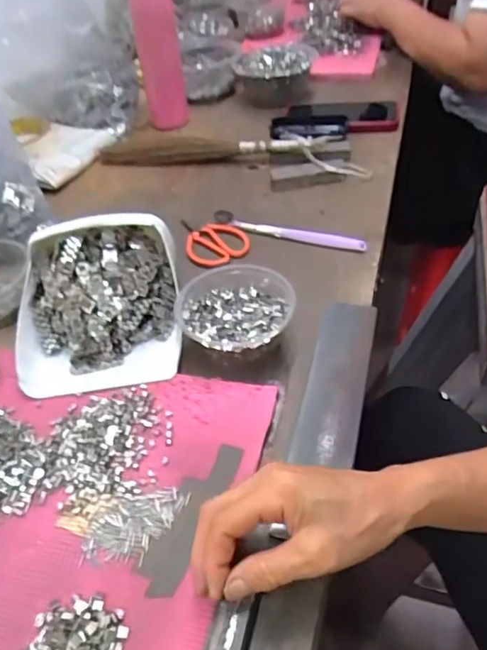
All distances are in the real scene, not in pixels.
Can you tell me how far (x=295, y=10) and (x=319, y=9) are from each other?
0.198 feet

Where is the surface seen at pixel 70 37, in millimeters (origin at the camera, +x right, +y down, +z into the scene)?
(-262, -433, 827)

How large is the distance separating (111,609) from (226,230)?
0.42 meters

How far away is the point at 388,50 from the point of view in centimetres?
102.2

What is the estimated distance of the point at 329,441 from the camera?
410 mm

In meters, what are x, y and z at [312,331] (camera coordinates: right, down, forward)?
(0.065, 0.006, 0.502)

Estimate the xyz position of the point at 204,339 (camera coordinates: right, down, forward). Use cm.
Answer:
(-3.3, 1.3, 45.0)

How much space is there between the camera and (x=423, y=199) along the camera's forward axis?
3.618ft

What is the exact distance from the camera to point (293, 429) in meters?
0.43

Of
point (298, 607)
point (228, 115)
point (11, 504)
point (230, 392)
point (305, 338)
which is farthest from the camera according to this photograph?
point (228, 115)

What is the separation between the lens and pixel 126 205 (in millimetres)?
715

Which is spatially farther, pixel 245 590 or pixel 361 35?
pixel 361 35

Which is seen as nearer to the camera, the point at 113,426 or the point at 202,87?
the point at 113,426

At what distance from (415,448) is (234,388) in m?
0.23

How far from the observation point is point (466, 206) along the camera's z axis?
3.647ft

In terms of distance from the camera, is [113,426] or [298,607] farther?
[113,426]

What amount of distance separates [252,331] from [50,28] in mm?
625

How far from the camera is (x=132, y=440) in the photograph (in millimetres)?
417

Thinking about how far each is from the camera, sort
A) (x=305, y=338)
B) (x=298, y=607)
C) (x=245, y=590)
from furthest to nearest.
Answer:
1. (x=305, y=338)
2. (x=298, y=607)
3. (x=245, y=590)

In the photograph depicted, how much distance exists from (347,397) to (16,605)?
0.947 ft

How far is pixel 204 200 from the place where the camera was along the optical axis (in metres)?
0.71

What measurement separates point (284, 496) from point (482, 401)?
372 millimetres

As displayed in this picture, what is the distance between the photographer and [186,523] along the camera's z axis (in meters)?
0.37
